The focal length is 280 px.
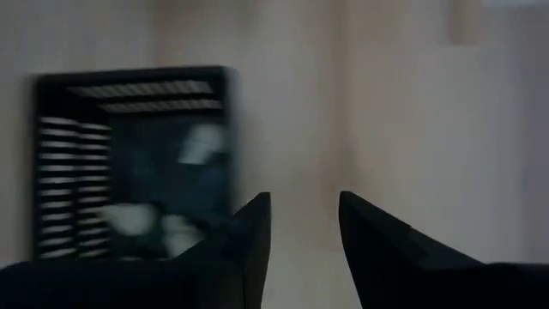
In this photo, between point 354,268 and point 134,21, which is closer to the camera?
point 354,268

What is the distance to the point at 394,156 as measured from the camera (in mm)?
192

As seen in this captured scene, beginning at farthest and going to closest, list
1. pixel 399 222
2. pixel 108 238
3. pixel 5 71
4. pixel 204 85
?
pixel 5 71 → pixel 108 238 → pixel 204 85 → pixel 399 222

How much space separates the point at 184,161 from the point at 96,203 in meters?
0.06

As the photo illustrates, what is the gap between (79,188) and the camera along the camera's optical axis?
6.77 inches

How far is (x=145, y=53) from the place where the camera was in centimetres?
20.4

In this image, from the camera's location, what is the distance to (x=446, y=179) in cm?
18.9

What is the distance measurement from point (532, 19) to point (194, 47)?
23.8 cm

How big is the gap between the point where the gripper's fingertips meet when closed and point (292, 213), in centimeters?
8.7

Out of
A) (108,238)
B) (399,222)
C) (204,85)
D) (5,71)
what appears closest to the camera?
(399,222)

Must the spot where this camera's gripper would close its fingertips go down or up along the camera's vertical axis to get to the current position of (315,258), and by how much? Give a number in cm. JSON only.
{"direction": "down", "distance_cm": 5.2}

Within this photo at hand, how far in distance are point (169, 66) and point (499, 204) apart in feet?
0.82

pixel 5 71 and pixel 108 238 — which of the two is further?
pixel 5 71

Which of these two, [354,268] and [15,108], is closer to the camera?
[354,268]

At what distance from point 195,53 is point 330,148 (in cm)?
11.9

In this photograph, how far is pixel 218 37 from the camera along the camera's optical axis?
7.95 inches

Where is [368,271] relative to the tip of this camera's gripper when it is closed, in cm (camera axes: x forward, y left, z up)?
(-3.0, -1.6, -1.4)

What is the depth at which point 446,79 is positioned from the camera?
0.19m

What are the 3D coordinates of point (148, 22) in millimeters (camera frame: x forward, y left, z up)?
(205, 95, 99)

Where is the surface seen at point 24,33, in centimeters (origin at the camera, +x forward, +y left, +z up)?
(20.9, 19.0, 9.3)

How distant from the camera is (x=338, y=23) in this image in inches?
7.82

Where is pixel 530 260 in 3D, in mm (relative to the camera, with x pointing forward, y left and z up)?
(184, -169, -69)

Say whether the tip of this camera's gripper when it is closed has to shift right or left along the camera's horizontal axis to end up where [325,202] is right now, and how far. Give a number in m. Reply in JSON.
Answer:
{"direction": "right", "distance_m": 0.023}

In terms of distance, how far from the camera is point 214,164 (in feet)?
0.64

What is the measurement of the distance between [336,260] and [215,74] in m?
0.14

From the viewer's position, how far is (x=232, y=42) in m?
0.20
